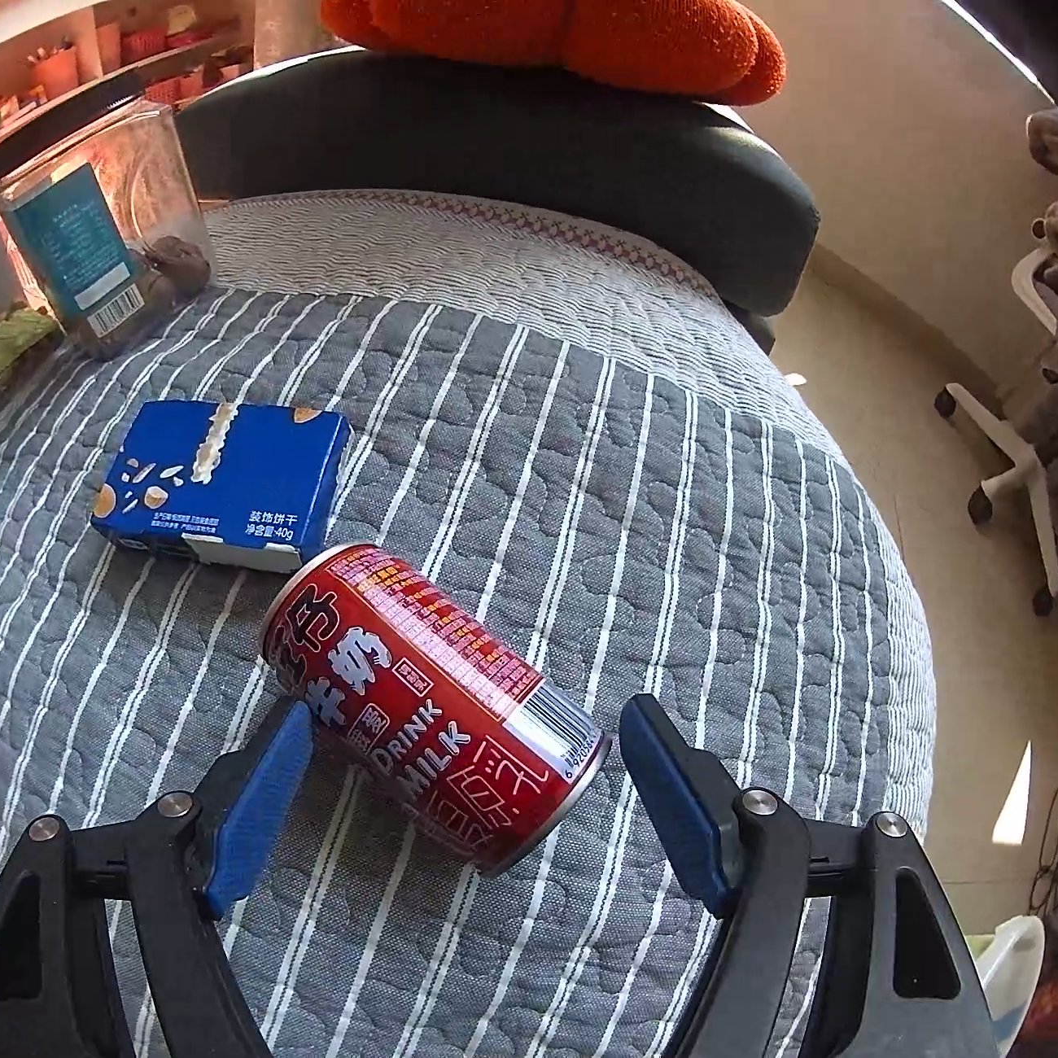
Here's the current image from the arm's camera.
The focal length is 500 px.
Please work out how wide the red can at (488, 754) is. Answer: I'd estimate 4.3 centimetres.
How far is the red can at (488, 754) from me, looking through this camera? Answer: Looks like 10.1 centimetres.
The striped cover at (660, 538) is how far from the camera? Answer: Its depth is about 18.3 centimetres.
